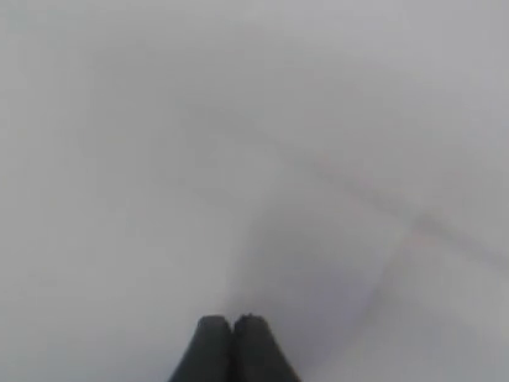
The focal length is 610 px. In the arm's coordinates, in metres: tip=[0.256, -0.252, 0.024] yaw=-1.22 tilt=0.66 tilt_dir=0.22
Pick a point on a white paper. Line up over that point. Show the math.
White paper: pixel (361, 150)
Spot straight below the gripper: (225, 364)
Gap right in the image ~ 0.032 m
Gap up in the image ~ 0.050 m
Image right, in the arm's axes = (cos(yaw), sin(yaw)) = (cos(-1.22), sin(-1.22)) = (0.344, -0.939)
Image up, in the arm's axes = (-sin(yaw), cos(yaw)) = (0.939, 0.344)
Move = gap right * image right + gap up * image up = 0.032 * (0.344, -0.939) + 0.050 * (0.939, 0.344) = (0.058, -0.013) m
Goal = tip + move = (0.256, -0.252) + (0.058, -0.013) = (0.314, -0.265) m
Length of the move = sqrt(0.058**2 + (-0.013)**2) = 0.059 m
Lined up before the move (within 0.02 m)? 0.059 >= 0.02, so no
